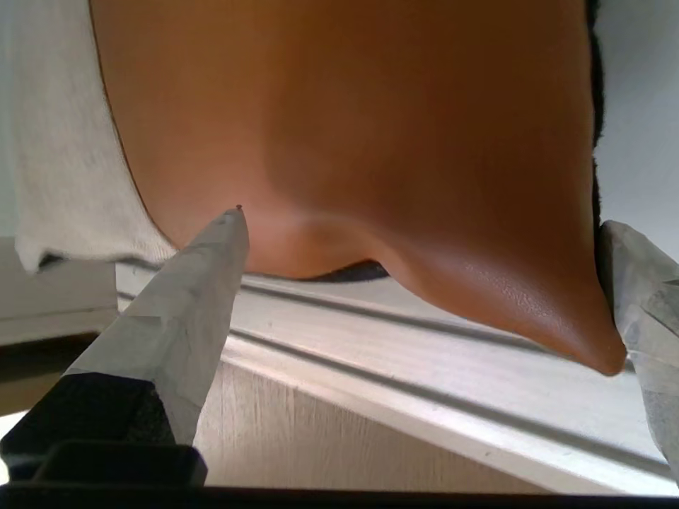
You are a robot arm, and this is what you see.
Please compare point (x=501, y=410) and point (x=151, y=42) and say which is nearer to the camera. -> Depth-wise, of point (x=501, y=410) and point (x=151, y=42), the nearer is point (x=151, y=42).
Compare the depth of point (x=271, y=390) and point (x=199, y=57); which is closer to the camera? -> In the comparison between point (x=271, y=390) and point (x=199, y=57), the closer to the camera is point (x=199, y=57).
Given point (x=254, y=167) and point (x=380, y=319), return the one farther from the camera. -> Of point (x=254, y=167) and point (x=380, y=319), the more remote from the camera is point (x=380, y=319).
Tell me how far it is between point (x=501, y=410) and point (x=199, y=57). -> The segment joining point (x=501, y=410) and point (x=199, y=57) has a length of 21.1 centimeters.
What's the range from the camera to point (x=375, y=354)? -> Point (x=375, y=354) is at a depth of 29.4 centimeters.
